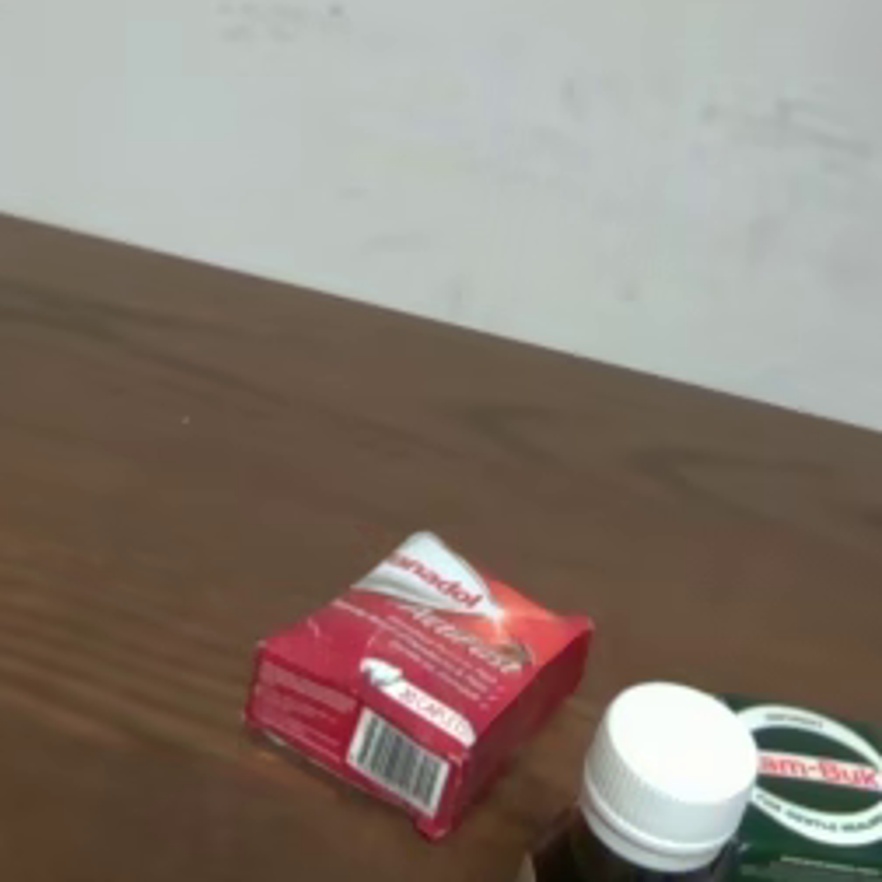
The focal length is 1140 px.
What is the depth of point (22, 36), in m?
0.58
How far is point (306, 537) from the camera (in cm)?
43.2
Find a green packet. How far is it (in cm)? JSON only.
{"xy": [831, 845], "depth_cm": 31.5}
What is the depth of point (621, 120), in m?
0.56
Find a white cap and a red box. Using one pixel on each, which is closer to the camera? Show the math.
White cap: pixel (677, 750), depth: about 20.4 cm
Red box: pixel (411, 680), depth: about 31.8 cm
Compare the depths: 20.4 < 31.8
Closer: white cap
